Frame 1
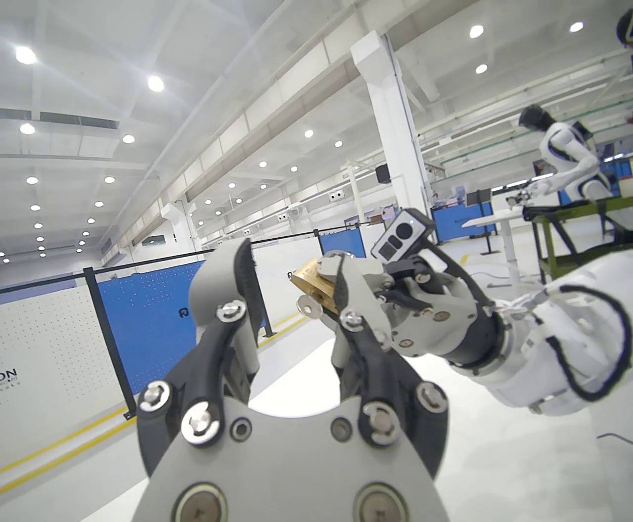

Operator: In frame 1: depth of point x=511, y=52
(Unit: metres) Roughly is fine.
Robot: about 5.0 metres
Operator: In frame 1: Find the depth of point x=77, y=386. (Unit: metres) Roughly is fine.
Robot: about 1.5 metres
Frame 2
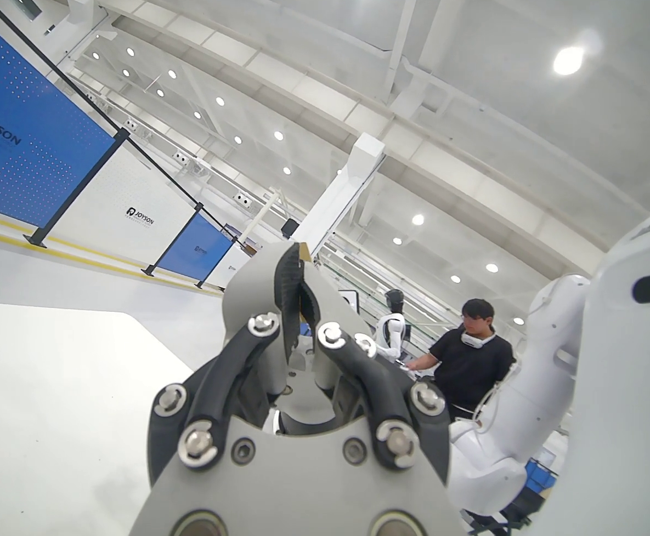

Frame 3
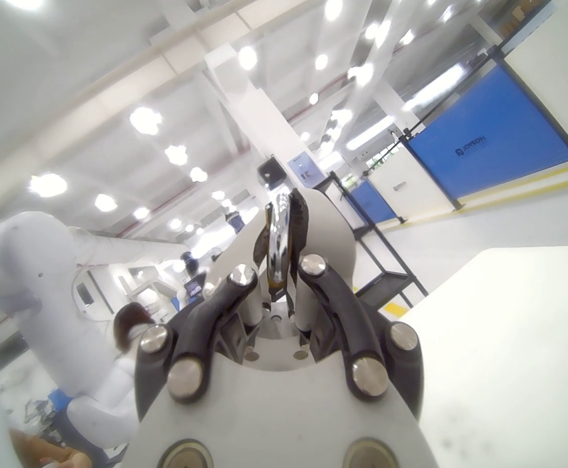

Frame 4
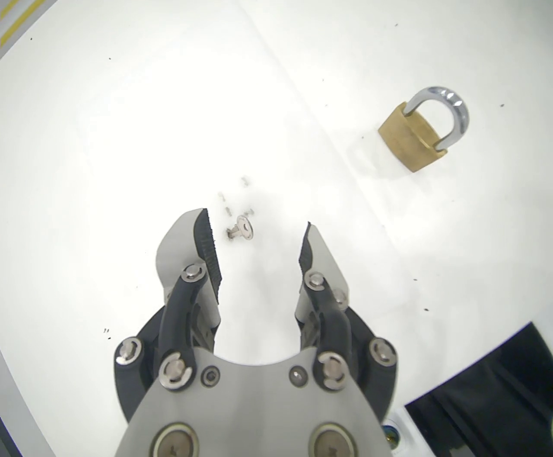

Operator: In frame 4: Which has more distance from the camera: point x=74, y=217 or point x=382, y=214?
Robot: point x=74, y=217
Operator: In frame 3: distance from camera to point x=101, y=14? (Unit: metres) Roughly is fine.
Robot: about 2.3 metres
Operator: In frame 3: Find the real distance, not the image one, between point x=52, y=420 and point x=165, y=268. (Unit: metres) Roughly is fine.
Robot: about 5.5 metres
